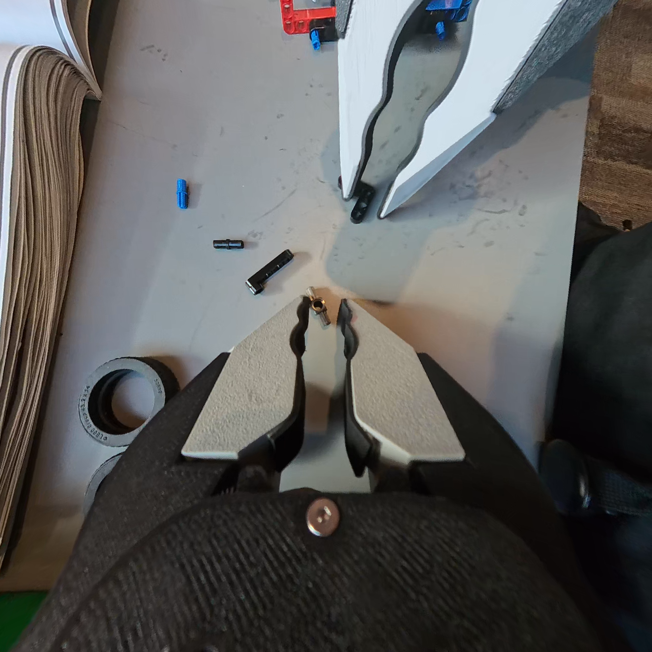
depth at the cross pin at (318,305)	6.1 in
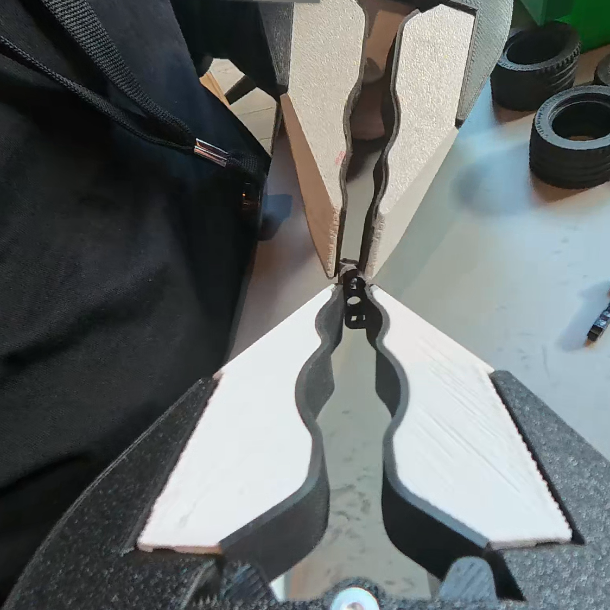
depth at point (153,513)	2.7 in
